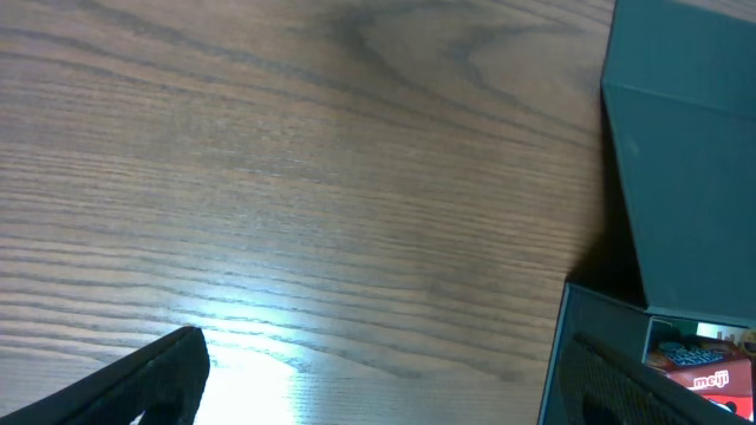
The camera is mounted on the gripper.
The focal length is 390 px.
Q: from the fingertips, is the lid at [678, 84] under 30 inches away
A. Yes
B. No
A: A. Yes
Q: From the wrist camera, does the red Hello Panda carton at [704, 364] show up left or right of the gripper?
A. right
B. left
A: A. right
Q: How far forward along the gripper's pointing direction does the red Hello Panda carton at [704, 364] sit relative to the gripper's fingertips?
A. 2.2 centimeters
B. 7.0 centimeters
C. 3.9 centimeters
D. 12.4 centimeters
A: D. 12.4 centimeters
